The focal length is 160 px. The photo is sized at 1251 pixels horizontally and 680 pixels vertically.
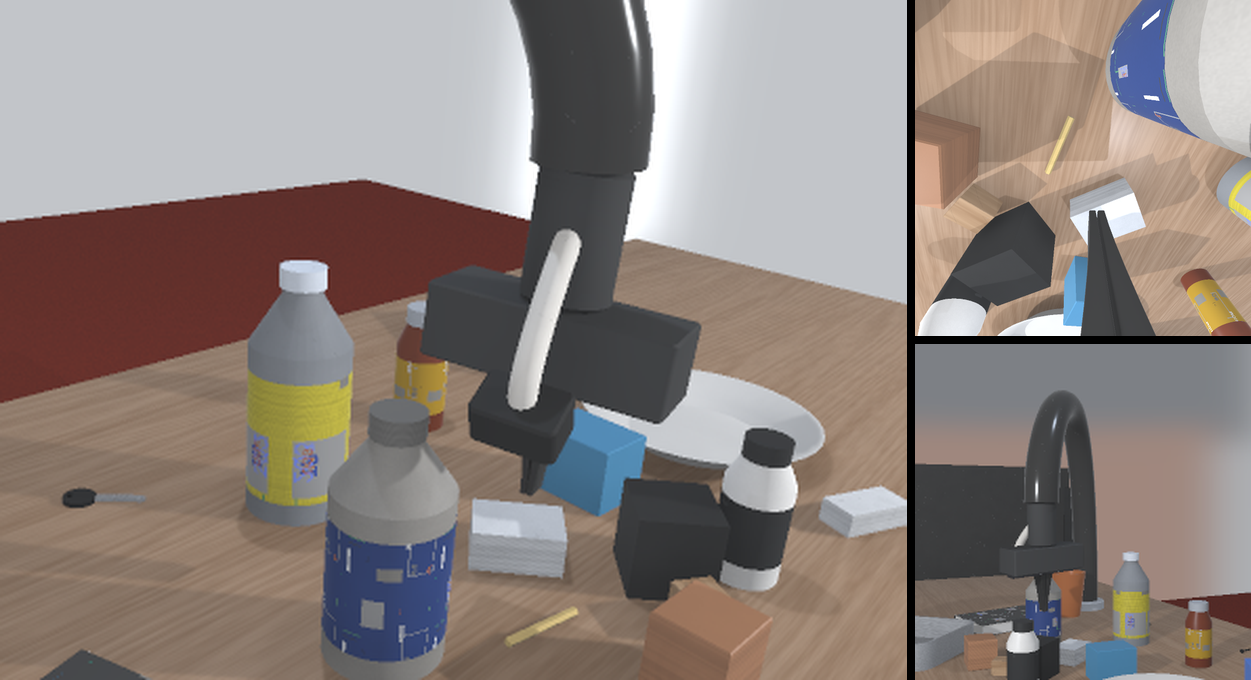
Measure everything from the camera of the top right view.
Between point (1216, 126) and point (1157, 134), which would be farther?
point (1157, 134)

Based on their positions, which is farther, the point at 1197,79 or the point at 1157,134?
the point at 1157,134

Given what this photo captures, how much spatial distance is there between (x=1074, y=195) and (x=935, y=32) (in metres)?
0.153

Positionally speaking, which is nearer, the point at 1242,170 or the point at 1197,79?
the point at 1197,79

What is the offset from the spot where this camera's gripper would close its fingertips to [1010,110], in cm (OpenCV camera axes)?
(-6.2, -7.0, 4.6)

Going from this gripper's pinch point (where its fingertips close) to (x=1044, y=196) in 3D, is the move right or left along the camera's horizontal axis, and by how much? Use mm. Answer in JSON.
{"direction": "left", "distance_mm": 44}

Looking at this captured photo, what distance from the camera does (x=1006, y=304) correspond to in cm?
24.0

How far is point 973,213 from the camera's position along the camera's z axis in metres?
0.138

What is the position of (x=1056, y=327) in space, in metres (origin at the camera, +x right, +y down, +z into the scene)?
(-0.044, 0.265, 0.272)

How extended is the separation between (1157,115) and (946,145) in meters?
0.113

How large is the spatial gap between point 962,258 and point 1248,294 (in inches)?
17.15

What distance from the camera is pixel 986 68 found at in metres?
0.113

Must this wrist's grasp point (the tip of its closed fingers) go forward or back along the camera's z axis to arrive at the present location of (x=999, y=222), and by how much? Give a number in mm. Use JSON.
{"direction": "forward", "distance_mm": 73}

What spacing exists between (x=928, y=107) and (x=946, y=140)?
0.170 feet

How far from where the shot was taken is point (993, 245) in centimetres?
12.9

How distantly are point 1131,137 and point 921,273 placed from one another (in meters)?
0.289

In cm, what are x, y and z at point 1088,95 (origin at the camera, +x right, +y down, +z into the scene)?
(0.4, -5.5, 12.5)

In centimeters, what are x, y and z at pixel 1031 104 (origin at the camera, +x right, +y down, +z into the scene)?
(-3.9, -4.8, 12.5)

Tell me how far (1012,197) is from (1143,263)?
7.52 inches

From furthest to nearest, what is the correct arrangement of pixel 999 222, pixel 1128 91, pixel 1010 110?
pixel 999 222, pixel 1010 110, pixel 1128 91

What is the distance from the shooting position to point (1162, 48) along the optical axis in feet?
0.151

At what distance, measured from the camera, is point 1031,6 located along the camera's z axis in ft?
0.330

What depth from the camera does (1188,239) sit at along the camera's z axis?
20.7 centimetres

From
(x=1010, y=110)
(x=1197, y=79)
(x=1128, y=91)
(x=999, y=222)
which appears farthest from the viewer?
(x=999, y=222)

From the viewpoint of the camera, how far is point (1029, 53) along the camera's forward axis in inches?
4.36

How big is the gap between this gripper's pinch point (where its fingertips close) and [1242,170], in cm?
16.3

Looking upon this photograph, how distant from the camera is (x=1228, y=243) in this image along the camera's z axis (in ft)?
0.707
